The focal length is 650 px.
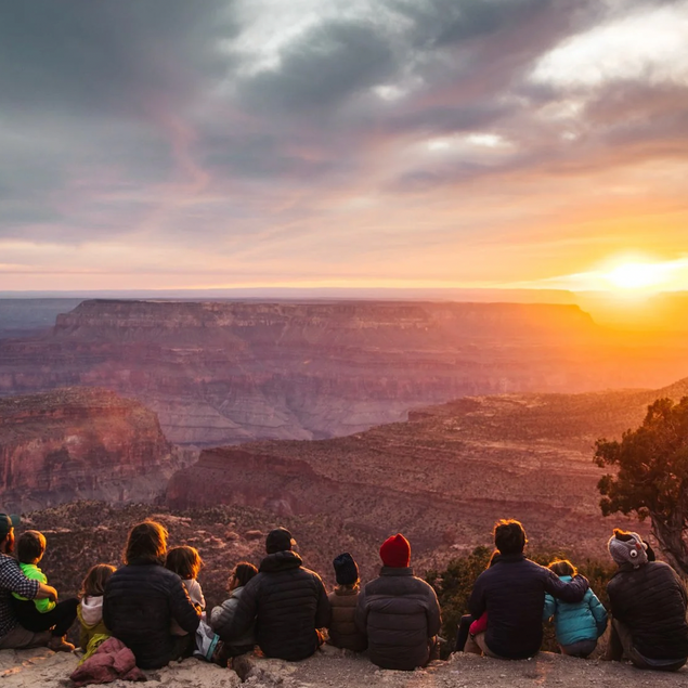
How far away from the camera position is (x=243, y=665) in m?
7.82

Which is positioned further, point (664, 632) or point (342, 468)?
point (342, 468)

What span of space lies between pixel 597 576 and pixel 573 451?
2863cm

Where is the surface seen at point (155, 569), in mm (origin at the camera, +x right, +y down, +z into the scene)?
(-2171, 2605, 7627)

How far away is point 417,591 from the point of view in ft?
25.9

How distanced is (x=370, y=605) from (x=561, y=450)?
126 ft

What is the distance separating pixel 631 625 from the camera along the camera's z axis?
784 cm

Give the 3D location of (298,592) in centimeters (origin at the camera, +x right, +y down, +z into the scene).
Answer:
(-55, 304, 803)

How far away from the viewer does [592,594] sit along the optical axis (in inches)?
328

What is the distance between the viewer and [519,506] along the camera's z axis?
35981mm

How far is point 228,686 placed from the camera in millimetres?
7345

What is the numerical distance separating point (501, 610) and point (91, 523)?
95.0 ft

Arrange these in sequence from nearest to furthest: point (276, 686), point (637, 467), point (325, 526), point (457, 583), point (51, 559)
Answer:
point (276, 686) → point (637, 467) → point (457, 583) → point (51, 559) → point (325, 526)

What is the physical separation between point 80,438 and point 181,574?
68096 mm

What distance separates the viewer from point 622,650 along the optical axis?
8200 mm

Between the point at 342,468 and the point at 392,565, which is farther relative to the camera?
the point at 342,468

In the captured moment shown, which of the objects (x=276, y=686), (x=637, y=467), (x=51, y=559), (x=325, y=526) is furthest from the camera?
(x=325, y=526)

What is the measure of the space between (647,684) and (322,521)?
1122 inches

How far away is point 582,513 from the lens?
3379 cm

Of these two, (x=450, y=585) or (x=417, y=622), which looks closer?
(x=417, y=622)

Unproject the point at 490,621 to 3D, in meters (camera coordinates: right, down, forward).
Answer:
(1.81, 3.43, 8.02)

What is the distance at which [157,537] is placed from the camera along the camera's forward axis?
775 cm

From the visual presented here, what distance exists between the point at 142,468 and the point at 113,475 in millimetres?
3991
